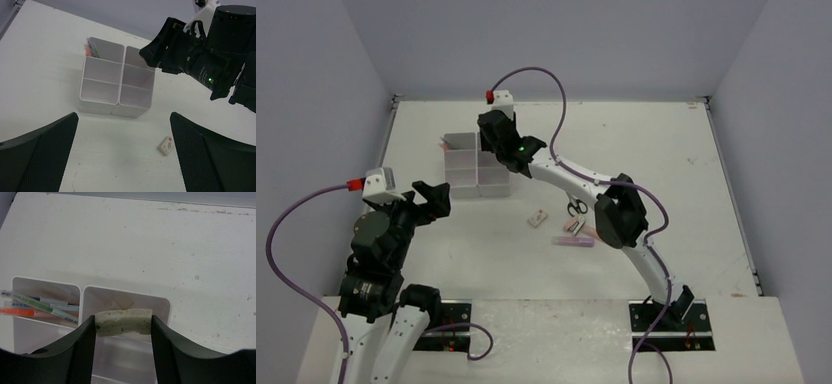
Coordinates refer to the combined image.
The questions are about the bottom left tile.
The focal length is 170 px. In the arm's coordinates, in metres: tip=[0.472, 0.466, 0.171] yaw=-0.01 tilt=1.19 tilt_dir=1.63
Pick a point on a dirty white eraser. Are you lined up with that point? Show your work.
Dirty white eraser: pixel (123, 321)
Going straight down, the gripper lands at: (123, 316)
Offset right in the image ≈ 0.001 m
Offset up in the image ≈ -0.006 m
Image right, in the arm's axes = (cos(yaw), sin(yaw)) = (cos(-0.01), sin(-0.01)) = (1.000, -0.010)
Image up, in the arm's axes = (-sin(yaw), cos(yaw)) = (0.010, 1.000)
Move = offset right × image right + offset up × image up = 0.001 × (1.000, -0.010) + (-0.006) × (0.010, 1.000) = (0.001, -0.006) m
New position = tip + move = (0.472, 0.466) + (0.001, -0.006) = (0.473, 0.460) m
Length of the move = √(0.001² + (-0.006)²) = 0.006 m
Lined up (within 0.02 m)? 0.006 < 0.02, so yes
